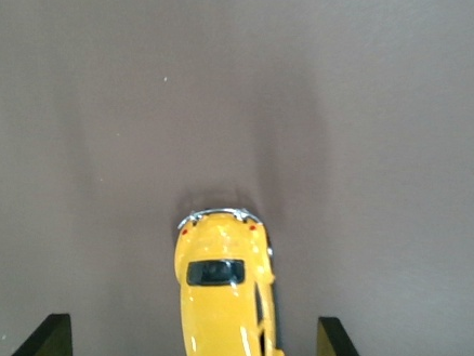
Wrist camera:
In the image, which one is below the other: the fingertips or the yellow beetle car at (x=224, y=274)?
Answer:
In the image, the fingertips are below the yellow beetle car at (x=224, y=274).
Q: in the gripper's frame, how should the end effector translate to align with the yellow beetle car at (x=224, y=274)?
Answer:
The move is 1.1 cm right and 1.5 cm up.
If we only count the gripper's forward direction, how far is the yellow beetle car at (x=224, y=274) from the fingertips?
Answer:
1.7 cm forward.
